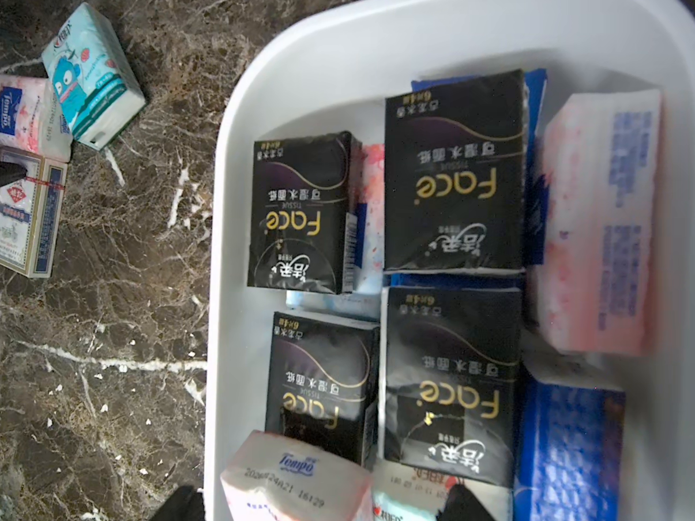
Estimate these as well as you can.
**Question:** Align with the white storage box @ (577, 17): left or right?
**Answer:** right

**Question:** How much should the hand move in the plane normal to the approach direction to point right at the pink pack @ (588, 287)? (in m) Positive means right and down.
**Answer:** 0.08, -0.03

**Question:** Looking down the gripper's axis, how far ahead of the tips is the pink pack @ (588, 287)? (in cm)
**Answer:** 5

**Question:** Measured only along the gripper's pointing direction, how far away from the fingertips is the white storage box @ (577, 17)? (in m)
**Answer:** 0.08

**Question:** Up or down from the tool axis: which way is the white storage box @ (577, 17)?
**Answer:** up

